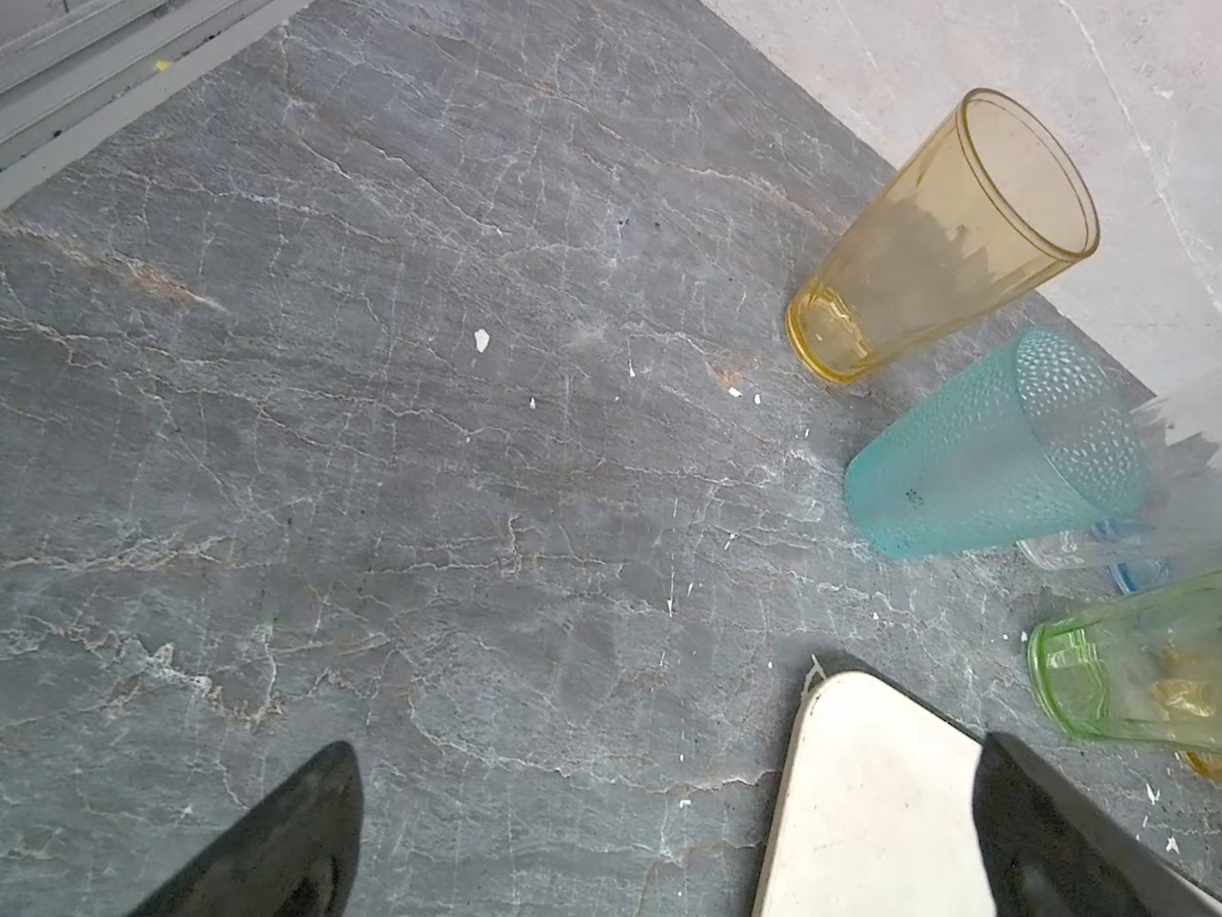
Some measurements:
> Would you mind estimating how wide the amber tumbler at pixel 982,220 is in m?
About 0.071m.
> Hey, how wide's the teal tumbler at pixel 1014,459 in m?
About 0.073m.
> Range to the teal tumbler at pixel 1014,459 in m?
About 0.254m.
